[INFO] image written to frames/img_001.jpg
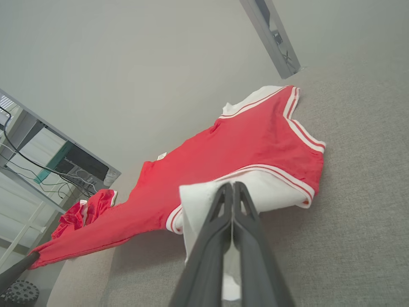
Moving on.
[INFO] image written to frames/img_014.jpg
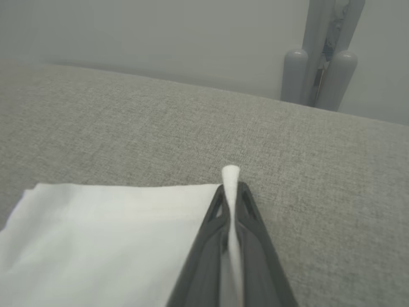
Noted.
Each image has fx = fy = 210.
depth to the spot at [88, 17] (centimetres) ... 42.8
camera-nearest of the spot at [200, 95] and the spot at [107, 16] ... spot at [200, 95]
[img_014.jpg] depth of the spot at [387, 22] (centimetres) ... 26.3
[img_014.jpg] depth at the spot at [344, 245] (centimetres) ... 7.6
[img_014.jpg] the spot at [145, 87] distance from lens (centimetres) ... 18.3
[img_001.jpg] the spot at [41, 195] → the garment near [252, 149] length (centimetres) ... 204.6
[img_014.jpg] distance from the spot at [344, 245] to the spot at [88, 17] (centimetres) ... 52.8
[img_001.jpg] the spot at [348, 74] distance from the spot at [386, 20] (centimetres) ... 43.8
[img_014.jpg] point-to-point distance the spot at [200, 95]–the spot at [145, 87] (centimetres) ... 4.9
